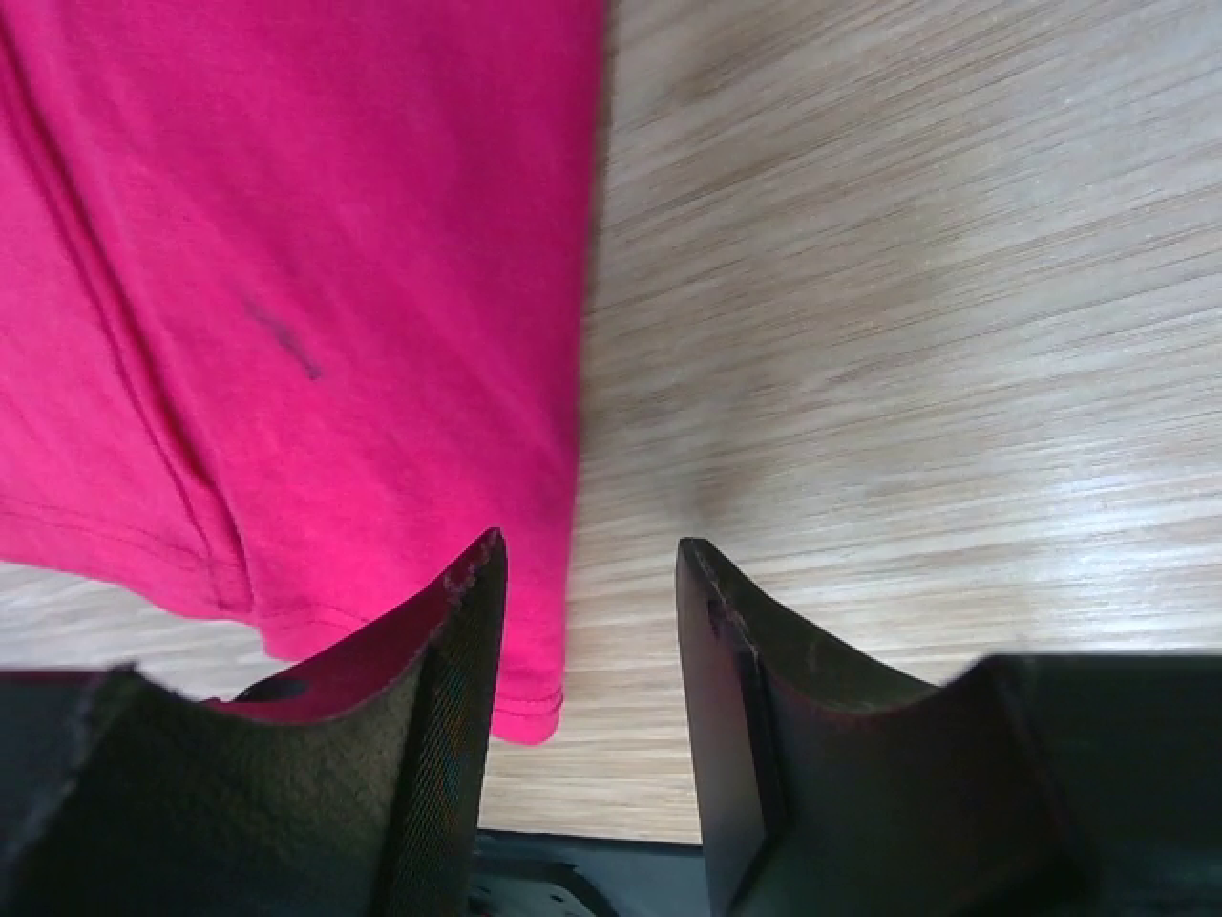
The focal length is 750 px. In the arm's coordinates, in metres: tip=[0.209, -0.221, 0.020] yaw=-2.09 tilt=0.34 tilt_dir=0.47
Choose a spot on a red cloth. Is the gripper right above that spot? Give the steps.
Red cloth: at (294, 220)
Where the gripper would land: (612, 514)
Offset right in the image ≈ -0.057 m
Offset up in the image ≈ 0.058 m
Image right, in the arm's axes = (cos(yaw), sin(yaw)) = (cos(-2.09), sin(-2.09)) = (-0.496, -0.868)
Image up, in the arm's axes = (-sin(yaw), cos(yaw)) = (0.868, -0.496)
Move = offset right · image right + offset up · image up = -0.057 · (-0.496, -0.868) + 0.058 · (0.868, -0.496) = (0.079, 0.021) m
New position = tip + move = (0.209, -0.221) + (0.079, 0.021) = (0.288, -0.200) m
Distance to move = √(0.079² + 0.021²) = 0.082 m
Lined up (within 0.02 m)? 0.082 ≥ 0.02, so no
